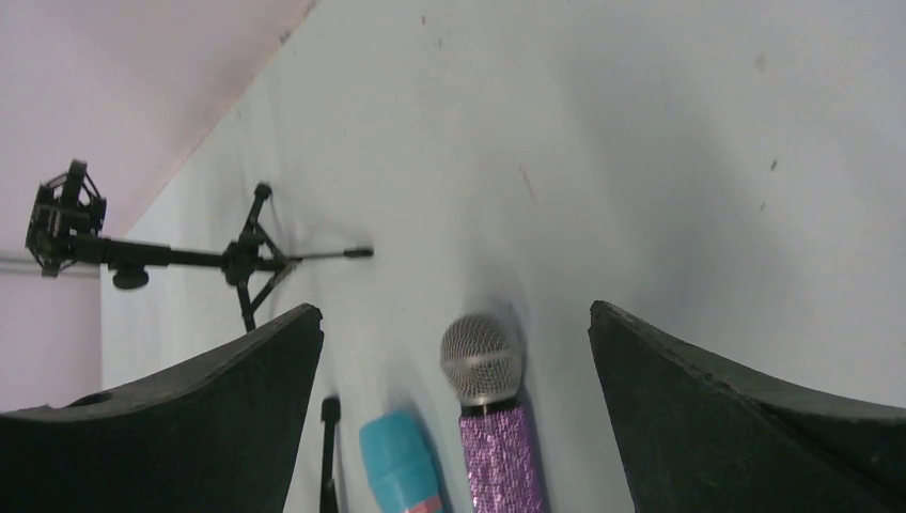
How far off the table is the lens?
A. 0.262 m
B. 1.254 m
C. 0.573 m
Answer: A
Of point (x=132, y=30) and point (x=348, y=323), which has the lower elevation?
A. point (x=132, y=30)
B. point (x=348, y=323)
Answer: B
